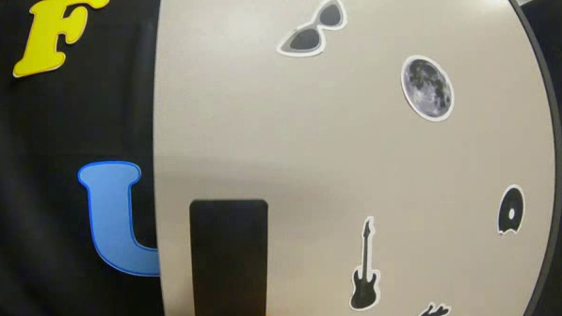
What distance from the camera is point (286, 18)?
143 mm

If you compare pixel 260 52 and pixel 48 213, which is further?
pixel 48 213

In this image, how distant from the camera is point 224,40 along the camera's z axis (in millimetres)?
137

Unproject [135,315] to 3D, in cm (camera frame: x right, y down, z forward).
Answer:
(-33.3, 42.0, 57.1)

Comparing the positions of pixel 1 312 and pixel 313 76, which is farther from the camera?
pixel 1 312

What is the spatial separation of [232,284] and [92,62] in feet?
2.482

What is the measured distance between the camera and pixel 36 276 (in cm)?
53.3

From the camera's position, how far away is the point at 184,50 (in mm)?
133

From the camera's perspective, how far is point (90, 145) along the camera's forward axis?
1.994 feet

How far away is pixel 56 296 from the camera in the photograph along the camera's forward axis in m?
0.538

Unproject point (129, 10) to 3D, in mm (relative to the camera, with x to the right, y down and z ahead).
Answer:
(-373, -460, 654)

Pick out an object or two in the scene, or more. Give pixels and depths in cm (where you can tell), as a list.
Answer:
- cabinet door [342, 150]
- door handle [230, 254]: 10.7 cm

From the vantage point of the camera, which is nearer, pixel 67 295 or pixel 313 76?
pixel 313 76

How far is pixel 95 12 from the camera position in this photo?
63.7 centimetres

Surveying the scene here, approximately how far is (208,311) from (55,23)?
93.0 cm

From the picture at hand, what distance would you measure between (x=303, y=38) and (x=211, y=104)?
61mm

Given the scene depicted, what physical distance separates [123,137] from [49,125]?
0.213 m
